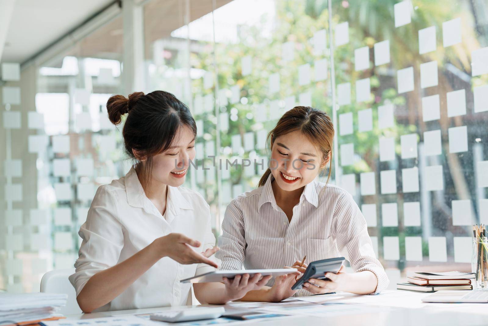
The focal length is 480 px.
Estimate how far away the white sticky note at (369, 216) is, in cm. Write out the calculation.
Opposite edges: (368, 204), (369, 227)
Actual size ≈ 12.2 cm
Size in the image = √((369 - 368)² + (227 - 204)²) = 23 px
Depth = focal length · actual size / size in the image = 480 · 12.2 / 23 = 254.6 cm
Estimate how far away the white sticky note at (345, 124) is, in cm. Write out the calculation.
Opposite edges: (345, 113), (346, 135)
Actual size ≈ 12.3 cm
Size in the image = √((346 - 345)² + (135 - 113)²) = 22 px
Depth = focal length · actual size / size in the image = 480 · 12.3 / 22 = 268.4 cm
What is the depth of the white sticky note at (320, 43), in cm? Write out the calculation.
Opposite edges: (319, 30), (320, 54)
Actual size ≈ 14.4 cm
Size in the image = √((320 - 319)² + (54 - 30)²) = 24 px
Depth = focal length · actual size / size in the image = 480 · 14.4 / 24 = 288.0 cm
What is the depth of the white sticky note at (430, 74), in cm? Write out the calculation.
Opposite edges: (428, 62), (429, 87)
Actual size ≈ 11.8 cm
Size in the image = √((429 - 428)² + (87 - 62)²) = 25 px
Depth = focal length · actual size / size in the image = 480 · 11.8 / 25 = 226.6 cm
